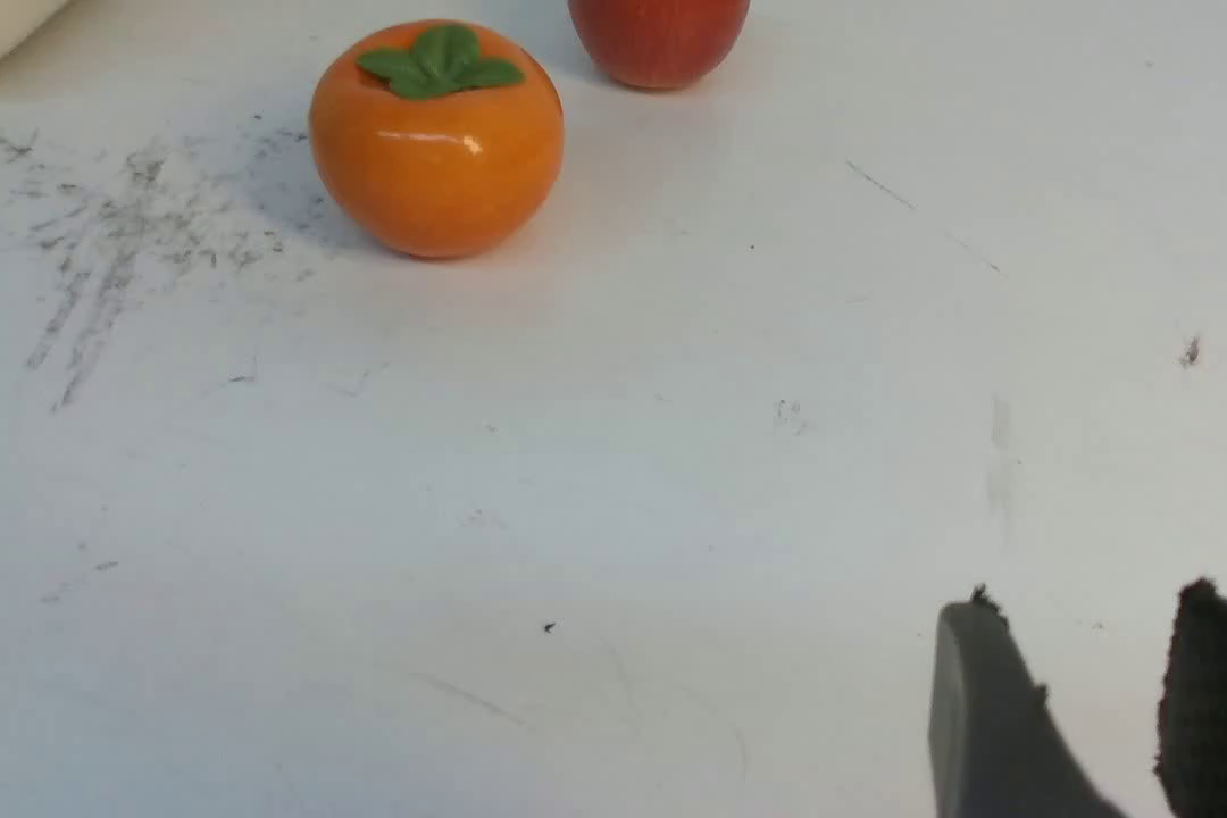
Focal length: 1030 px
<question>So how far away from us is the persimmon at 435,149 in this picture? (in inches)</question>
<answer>12.6</answer>
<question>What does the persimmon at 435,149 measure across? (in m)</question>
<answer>0.081</answer>
